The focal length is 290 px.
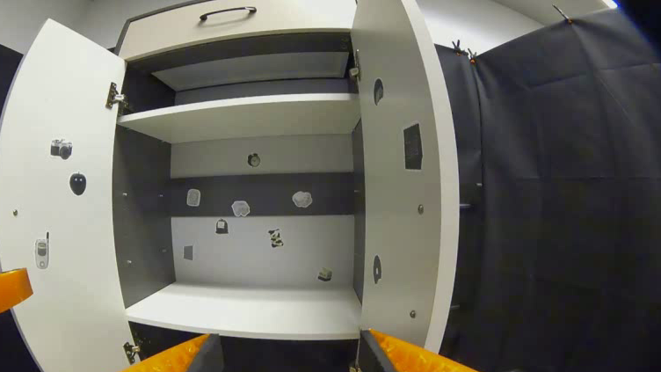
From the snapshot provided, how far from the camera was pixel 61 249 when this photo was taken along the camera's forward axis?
0.898 feet

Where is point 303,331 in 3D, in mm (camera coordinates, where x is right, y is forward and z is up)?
(-36, 405, -271)

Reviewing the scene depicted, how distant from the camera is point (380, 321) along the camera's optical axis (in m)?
0.285

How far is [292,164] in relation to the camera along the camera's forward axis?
654 mm

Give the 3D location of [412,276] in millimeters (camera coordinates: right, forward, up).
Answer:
(67, 206, -79)

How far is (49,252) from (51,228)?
0.144ft

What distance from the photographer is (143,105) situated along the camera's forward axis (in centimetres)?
53.0

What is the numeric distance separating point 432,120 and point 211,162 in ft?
1.957

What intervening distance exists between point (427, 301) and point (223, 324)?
39.7 cm

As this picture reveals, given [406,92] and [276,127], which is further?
[276,127]

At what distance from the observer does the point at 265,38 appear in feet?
1.528

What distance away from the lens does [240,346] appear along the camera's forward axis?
0.603m

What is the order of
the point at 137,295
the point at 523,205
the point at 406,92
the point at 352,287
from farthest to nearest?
the point at 523,205 → the point at 352,287 → the point at 137,295 → the point at 406,92

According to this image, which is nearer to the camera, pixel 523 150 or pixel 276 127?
pixel 276 127

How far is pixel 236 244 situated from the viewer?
630 mm

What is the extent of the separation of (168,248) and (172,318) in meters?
0.250

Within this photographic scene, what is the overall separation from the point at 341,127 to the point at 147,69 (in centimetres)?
47.9

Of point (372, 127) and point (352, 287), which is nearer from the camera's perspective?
point (372, 127)

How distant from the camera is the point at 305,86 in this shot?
703mm

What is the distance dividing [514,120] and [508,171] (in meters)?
0.211

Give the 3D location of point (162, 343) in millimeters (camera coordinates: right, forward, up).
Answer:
(-400, 494, -436)

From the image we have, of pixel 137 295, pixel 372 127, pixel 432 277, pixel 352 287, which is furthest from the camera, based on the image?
pixel 352 287

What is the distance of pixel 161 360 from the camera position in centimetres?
8.9
